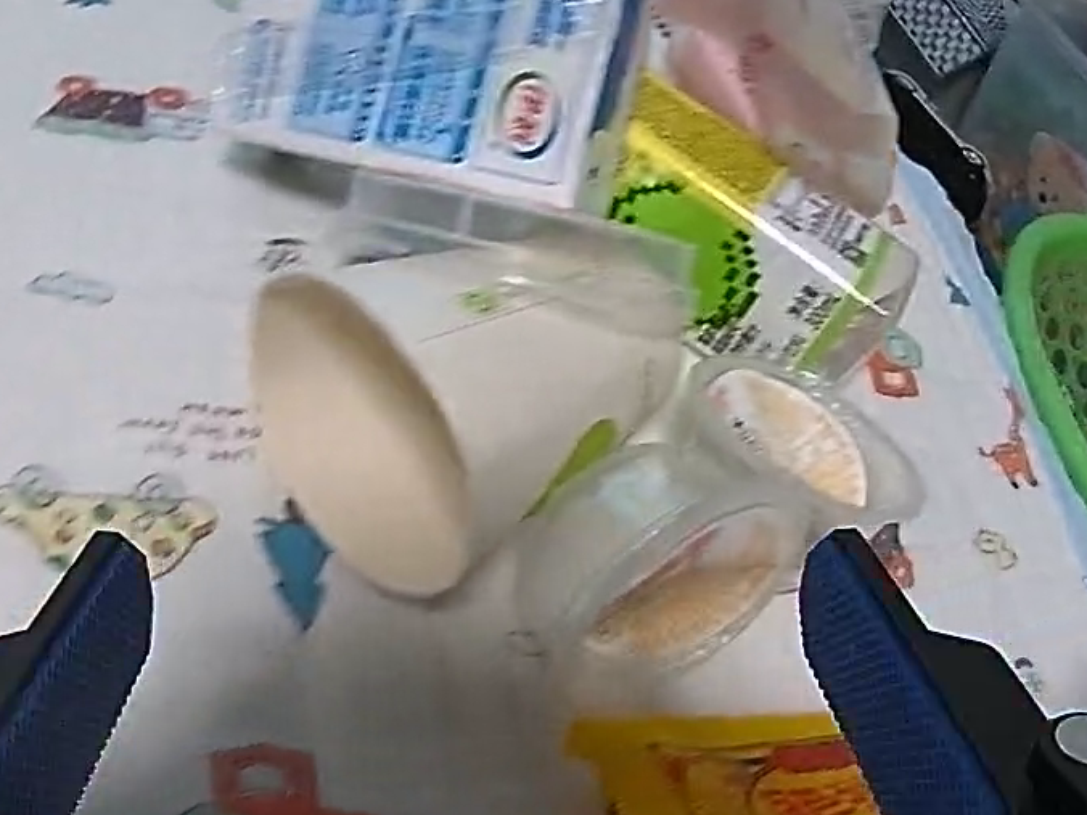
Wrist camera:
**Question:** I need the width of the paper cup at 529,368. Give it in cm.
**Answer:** Around 8.1 cm

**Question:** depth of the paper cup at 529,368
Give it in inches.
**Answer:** Around 7.7 in

